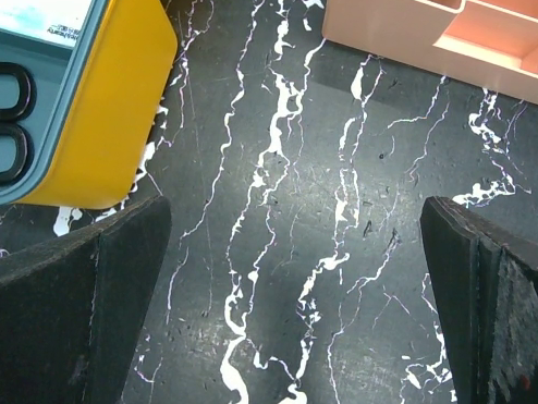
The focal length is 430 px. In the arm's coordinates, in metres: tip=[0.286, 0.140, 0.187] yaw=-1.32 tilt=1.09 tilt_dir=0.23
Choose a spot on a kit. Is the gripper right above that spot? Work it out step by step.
Kit: pixel (111, 86)
Going straight down, the gripper lands at: (294, 227)
Error right in the picture ~ -0.100 m
Error up in the picture ~ 0.071 m
Picture right, in the arm's axes = (cos(yaw), sin(yaw)) = (cos(-1.32), sin(-1.32)) = (0.248, -0.969)
Picture up, in the arm's axes = (-sin(yaw), cos(yaw)) = (0.969, 0.248)
Move = error right * picture right + error up * picture up = -0.100 * (0.248, -0.969) + 0.071 * (0.969, 0.248) = (0.044, 0.115) m
New position = tip + move = (0.286, 0.140) + (0.044, 0.115) = (0.330, 0.255) m
Length of the move = sqrt(0.044**2 + 0.115**2) = 0.123 m
Lined up (within 0.02 m)? 0.123 >= 0.02, so no
